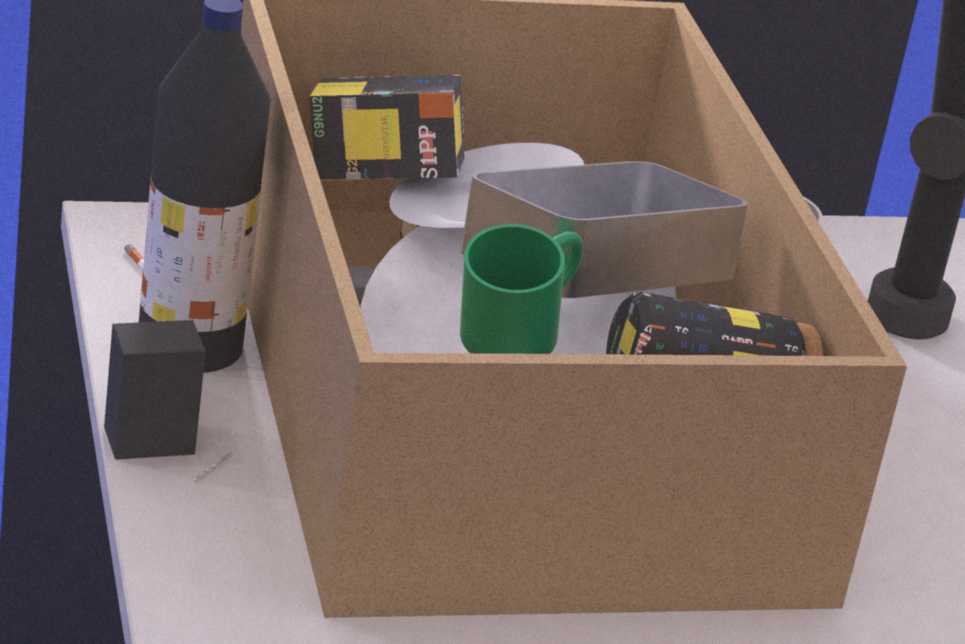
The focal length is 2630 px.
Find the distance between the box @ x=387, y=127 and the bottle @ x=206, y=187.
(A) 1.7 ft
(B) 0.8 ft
B
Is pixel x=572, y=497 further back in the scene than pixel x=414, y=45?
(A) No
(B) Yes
A
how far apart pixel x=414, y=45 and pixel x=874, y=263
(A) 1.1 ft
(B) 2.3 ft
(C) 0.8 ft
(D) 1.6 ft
D
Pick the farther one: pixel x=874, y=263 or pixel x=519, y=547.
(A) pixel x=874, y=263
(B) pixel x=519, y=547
A
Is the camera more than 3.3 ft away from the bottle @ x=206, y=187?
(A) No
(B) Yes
B
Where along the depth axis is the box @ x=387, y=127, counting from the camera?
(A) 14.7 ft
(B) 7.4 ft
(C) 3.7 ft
B
